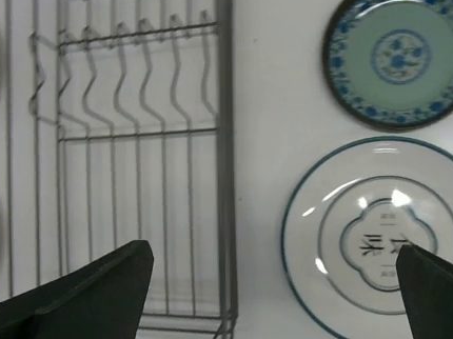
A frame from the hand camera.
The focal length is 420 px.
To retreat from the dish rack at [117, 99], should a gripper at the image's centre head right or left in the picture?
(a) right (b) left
(a)

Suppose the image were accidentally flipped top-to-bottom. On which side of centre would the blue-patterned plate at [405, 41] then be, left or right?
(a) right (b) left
(a)

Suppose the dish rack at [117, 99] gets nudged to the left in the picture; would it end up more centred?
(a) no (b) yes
(a)

